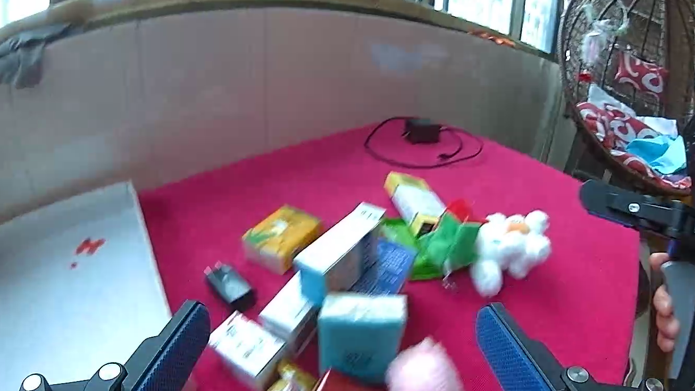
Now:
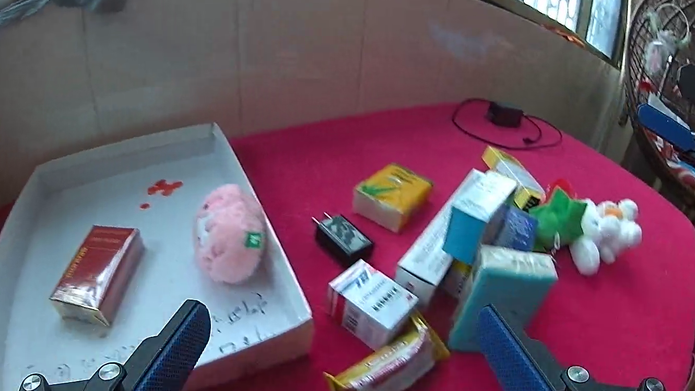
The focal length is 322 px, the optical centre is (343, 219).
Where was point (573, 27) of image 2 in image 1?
[505, 29]
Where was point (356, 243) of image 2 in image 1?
[236, 293]
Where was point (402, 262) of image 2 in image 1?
[263, 313]
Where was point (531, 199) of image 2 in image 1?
[424, 225]
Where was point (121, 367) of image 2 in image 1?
on the gripper
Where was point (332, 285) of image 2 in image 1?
[211, 337]
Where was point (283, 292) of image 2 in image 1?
hidden
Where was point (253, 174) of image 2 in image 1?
[160, 228]
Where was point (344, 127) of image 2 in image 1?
[254, 167]
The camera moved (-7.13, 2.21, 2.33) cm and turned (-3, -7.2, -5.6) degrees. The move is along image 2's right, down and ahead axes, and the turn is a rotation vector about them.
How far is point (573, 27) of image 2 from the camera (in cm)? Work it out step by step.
Same point in image 1: (505, 29)
Lens distortion: too large to triangulate
Depth by eye ≈ 109.7 cm
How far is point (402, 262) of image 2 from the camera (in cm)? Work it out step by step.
Same point in image 1: (263, 313)
Lens distortion: small
Without the rotation = (263, 313) rotated by (3, 7.2, 5.6) degrees = (298, 287)
Shift in x = 298 - 402 = -104 px
Pixels from centre = 298 - 343 = -45 px
Depth = (focal length × move right - pixels from centre × move ahead) / shift = (322 × (-7.13) - (-45) × 2.33) / (-104) = (-2295.86 - (-104.85)) / (-104) = -2191.01 / (-104) = 21.1 cm
